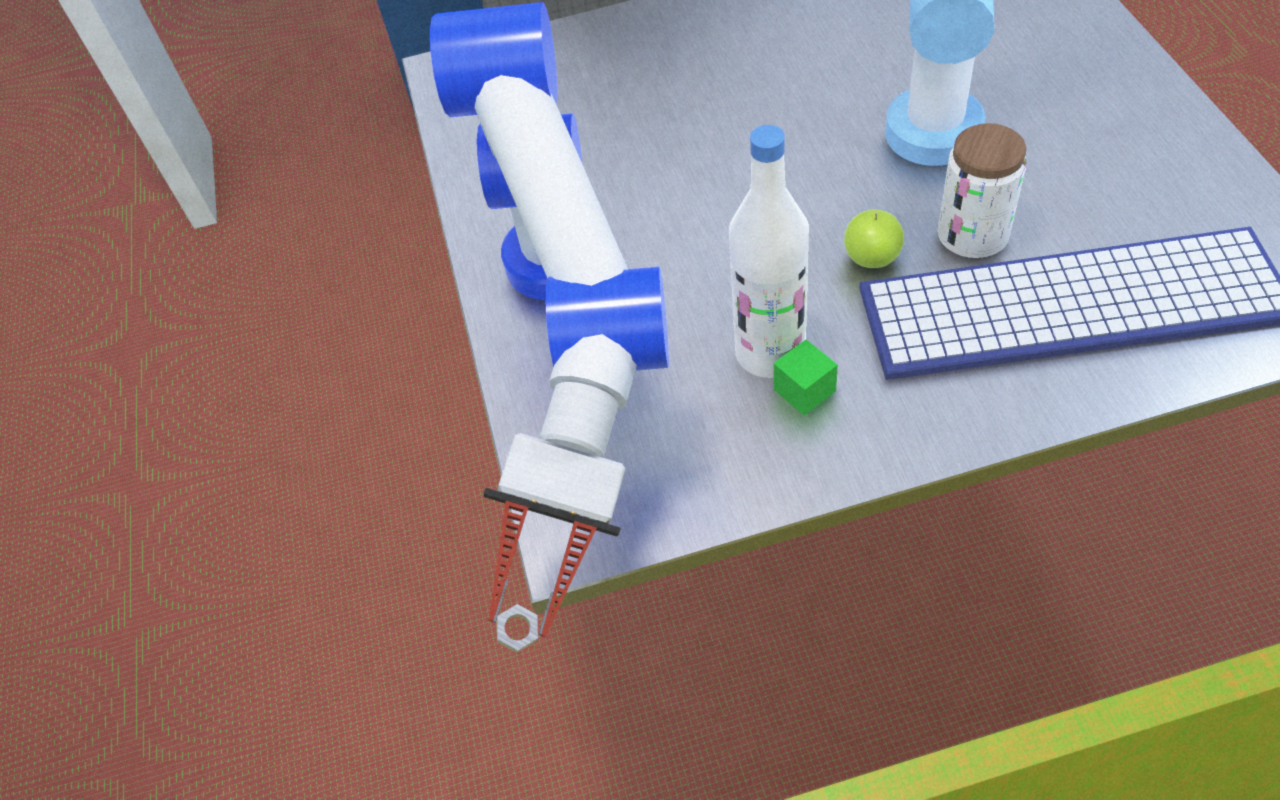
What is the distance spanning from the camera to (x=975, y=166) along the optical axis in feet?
3.832

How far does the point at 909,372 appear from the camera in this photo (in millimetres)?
1177

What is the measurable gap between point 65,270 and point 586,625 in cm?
147.4

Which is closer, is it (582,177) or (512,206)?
(582,177)

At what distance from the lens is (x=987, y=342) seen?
1.180 meters

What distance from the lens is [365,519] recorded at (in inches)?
79.01

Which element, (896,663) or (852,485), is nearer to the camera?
(852,485)

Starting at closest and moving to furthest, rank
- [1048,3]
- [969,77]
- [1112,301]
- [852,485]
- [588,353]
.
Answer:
[588,353], [852,485], [1112,301], [969,77], [1048,3]

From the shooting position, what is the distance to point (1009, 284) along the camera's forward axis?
122.3 cm

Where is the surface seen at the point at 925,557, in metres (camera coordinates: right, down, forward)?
(0.470, 0.259, 1.853)

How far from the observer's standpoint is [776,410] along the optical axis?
117.8 centimetres

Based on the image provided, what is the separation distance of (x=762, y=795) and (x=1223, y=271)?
958mm

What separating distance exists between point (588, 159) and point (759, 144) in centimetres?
49.3

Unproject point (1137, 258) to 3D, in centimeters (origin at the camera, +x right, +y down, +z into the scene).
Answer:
(54.2, -15.4, 122.8)

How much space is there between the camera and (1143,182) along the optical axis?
51.70 inches

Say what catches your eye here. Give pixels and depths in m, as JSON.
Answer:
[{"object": "cube", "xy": [805, 377], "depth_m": 1.142}, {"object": "bottle", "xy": [768, 261], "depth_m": 1.056}]

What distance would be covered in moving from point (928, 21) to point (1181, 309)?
40.6 centimetres

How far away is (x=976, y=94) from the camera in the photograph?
1430mm
